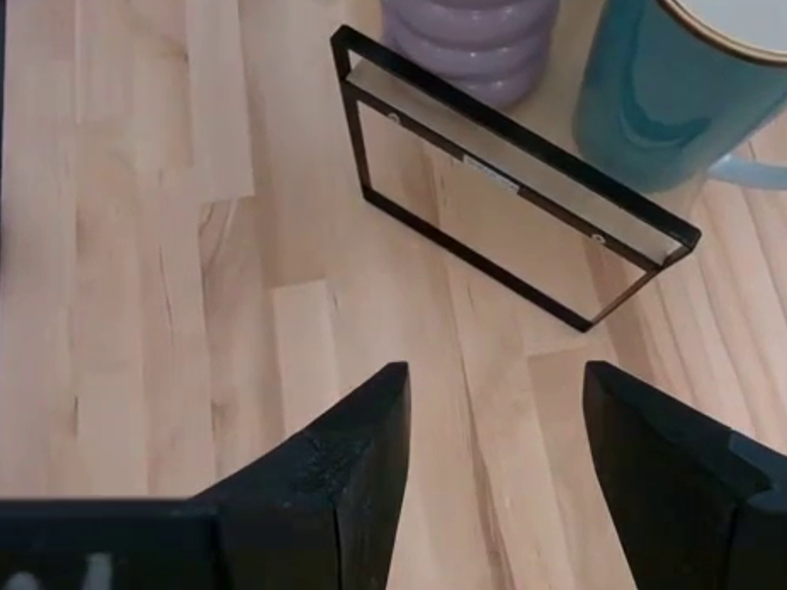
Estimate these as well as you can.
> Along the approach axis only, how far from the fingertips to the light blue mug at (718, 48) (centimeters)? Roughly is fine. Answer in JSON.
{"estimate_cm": 10}
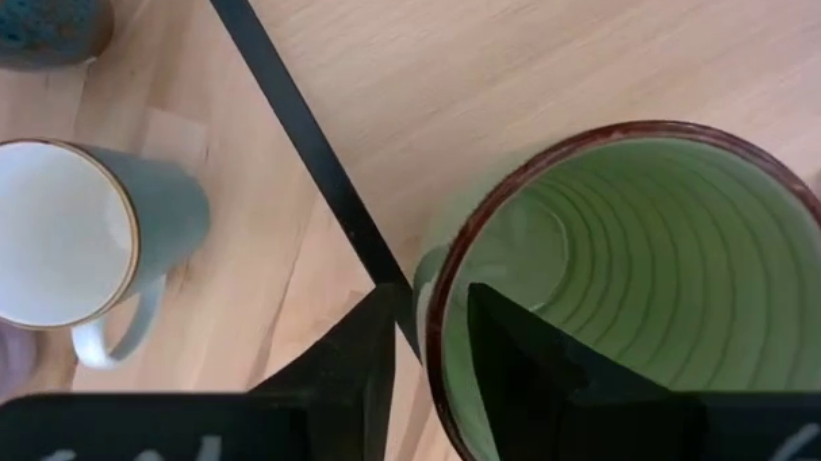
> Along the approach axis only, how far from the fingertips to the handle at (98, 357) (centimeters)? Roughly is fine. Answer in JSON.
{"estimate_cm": 12}
